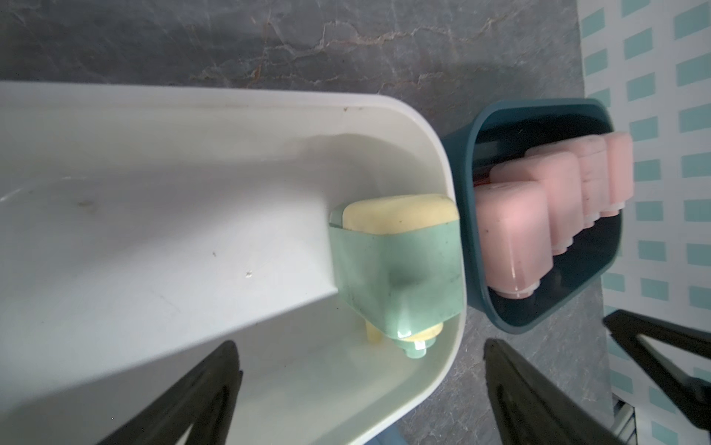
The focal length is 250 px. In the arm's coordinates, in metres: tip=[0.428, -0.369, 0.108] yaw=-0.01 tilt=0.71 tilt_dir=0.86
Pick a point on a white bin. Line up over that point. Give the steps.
White bin: at (171, 193)
Where the gripper would land: (297, 299)
Error right in the picture ≈ -0.073 m
Error up in the picture ≈ 0.065 m
Picture right, in the arm's axes = (cos(yaw), sin(yaw)) = (cos(-0.01), sin(-0.01)) = (1.000, -0.010)
Picture up, in the arm's axes = (-sin(yaw), cos(yaw)) = (0.010, 1.000)
Move = error right × picture right + error up × picture up = -0.073 × (1.000, -0.010) + 0.065 × (0.010, 1.000) = (-0.072, 0.066) m
Target = tip + move = (0.428, -0.369) + (-0.072, 0.066) = (0.356, -0.303) m
Length of the move = √((-0.072)² + 0.066²) = 0.098 m
Lined up before moving (within 0.02 m)? 0.098 ≥ 0.02, so no
